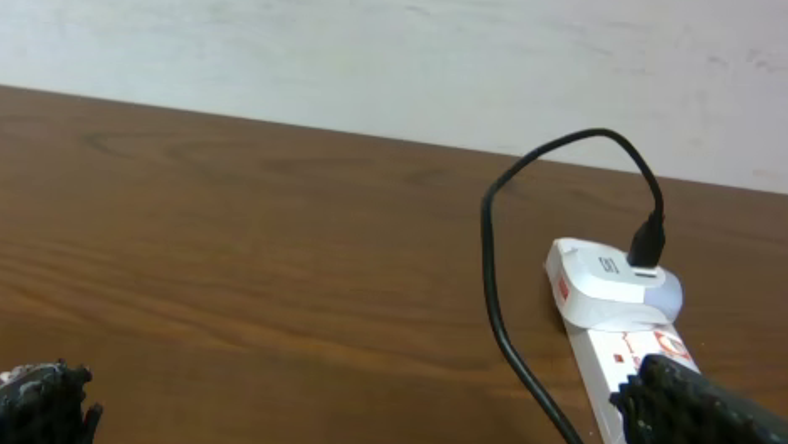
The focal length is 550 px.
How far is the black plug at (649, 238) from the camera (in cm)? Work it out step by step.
Physical span ≈ 3.5 cm
Opposite edges: (640, 267), (658, 213)
Apparent span = sqrt((658 - 640)^2 + (267 - 213)^2) = 57 px
Depth = focal length * physical span / apparent span = 550 * 3.5 / 57 = 33.8 cm
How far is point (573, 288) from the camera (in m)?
0.331
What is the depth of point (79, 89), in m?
0.642
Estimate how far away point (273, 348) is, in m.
0.330
